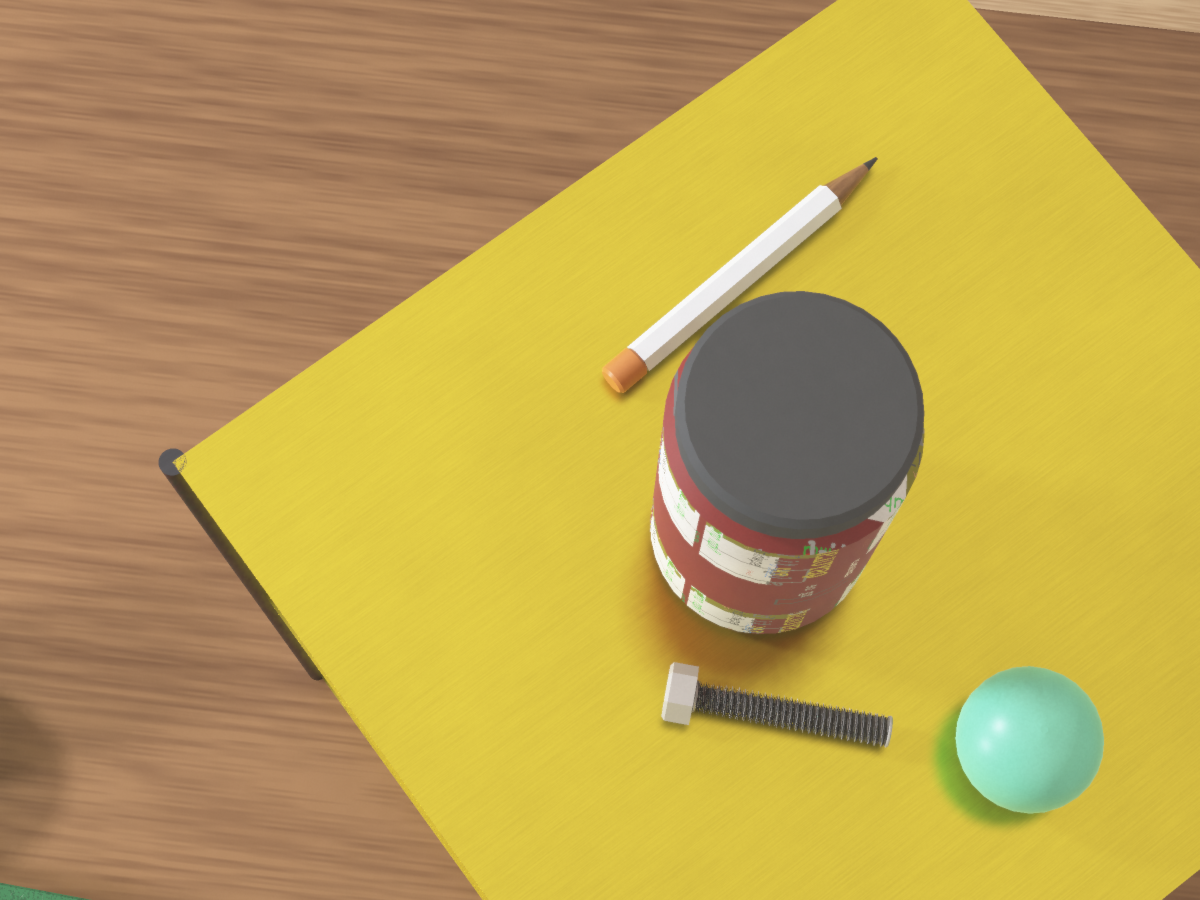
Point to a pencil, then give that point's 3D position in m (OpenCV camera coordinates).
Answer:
[731, 280], at (0.042, -0.054, 0.703)

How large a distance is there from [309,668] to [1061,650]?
459mm

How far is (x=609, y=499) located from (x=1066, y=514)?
5.62 inches

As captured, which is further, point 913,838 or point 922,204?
point 922,204

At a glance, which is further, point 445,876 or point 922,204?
point 445,876

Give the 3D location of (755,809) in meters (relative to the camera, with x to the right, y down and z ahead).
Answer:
(0.047, 0.108, 0.669)

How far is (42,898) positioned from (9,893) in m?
0.015

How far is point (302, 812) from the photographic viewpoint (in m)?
1.062

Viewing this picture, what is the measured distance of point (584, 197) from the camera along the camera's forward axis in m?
0.720

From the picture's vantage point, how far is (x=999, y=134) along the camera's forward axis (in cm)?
72.7

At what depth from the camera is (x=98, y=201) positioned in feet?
3.747

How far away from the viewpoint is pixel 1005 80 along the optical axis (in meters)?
0.732

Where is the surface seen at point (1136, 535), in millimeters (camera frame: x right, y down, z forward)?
(167, 27, 692)

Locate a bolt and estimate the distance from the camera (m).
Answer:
[771, 710], 0.664 m

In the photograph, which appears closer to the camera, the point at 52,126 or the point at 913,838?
the point at 913,838

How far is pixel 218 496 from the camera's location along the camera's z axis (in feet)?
2.274

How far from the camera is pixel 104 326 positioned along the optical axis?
1.125 meters

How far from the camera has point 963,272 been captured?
28.13 inches

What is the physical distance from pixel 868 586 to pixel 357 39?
0.584m
